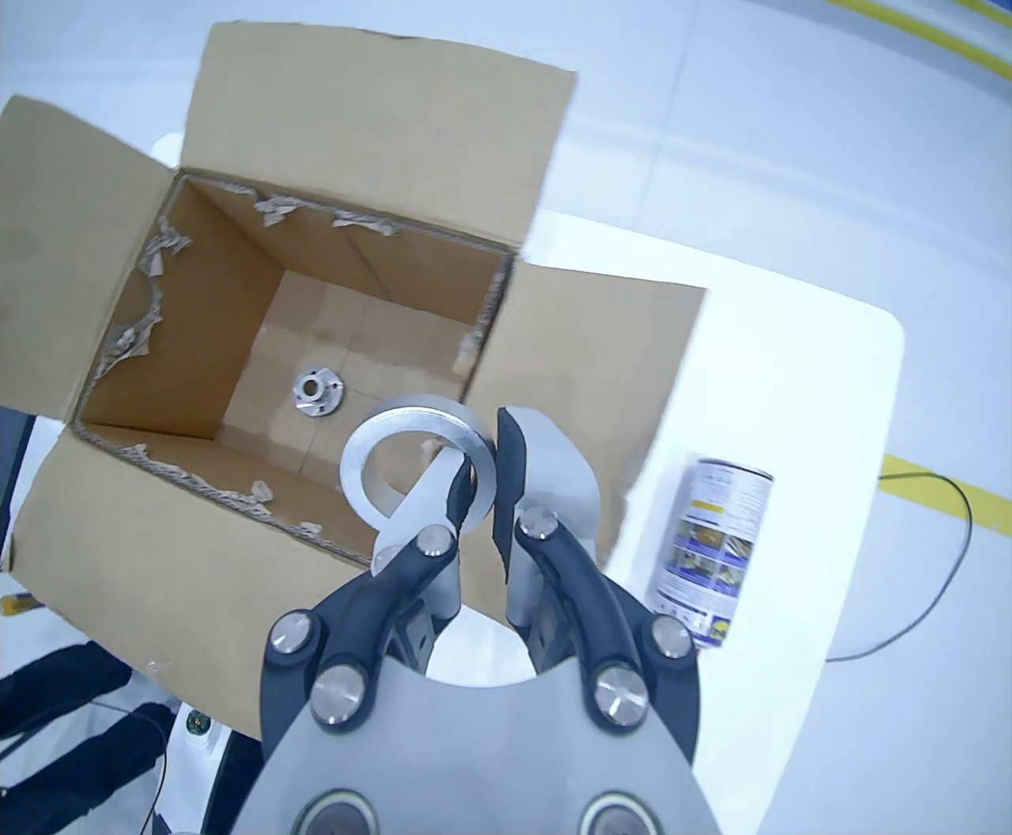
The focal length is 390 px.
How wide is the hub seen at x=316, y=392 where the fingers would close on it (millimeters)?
Around 56 millimeters
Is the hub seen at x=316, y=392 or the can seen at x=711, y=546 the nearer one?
The can
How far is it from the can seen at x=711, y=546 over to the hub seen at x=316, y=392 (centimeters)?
Around 41.9 centimeters
